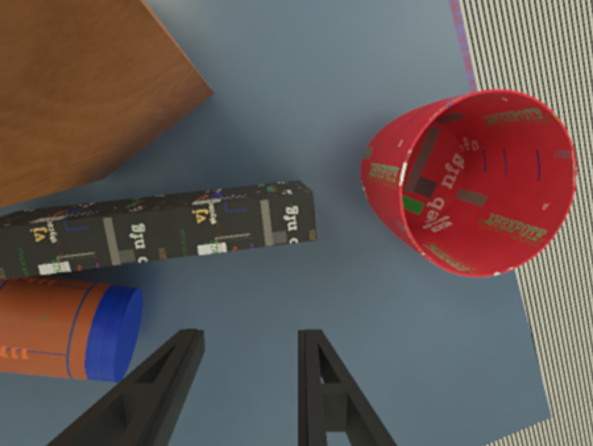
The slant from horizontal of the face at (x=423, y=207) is 0°.
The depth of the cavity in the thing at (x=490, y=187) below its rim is 87 millimetres.
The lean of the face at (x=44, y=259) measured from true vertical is 90°.
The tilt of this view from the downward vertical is 13°.
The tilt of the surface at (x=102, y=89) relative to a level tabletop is 90°.
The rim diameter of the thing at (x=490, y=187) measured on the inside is 83 millimetres.
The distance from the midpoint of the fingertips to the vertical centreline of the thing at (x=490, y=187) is 112 millimetres.
